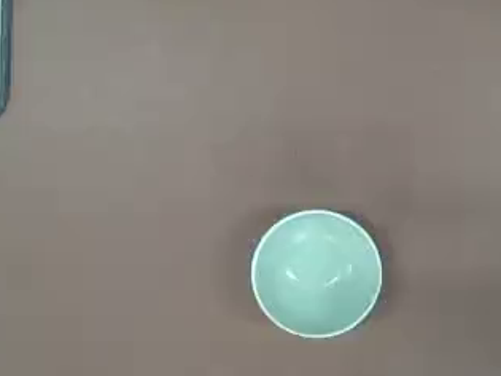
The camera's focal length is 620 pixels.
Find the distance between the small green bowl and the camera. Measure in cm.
about 61.8cm
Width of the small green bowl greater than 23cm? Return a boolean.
false
